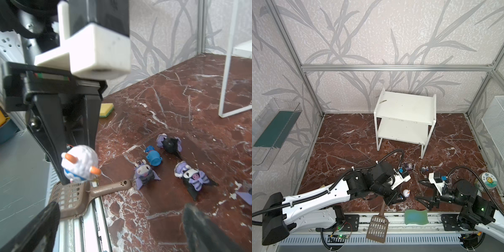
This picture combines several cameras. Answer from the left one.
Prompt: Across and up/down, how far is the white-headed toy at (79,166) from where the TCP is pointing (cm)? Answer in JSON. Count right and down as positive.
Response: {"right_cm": -2.9, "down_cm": -1.2}

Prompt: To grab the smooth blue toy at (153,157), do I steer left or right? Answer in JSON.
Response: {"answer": "right"}

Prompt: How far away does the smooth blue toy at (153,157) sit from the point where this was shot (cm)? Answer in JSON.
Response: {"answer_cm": 31.6}

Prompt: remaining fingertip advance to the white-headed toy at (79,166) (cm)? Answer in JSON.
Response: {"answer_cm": 2.5}

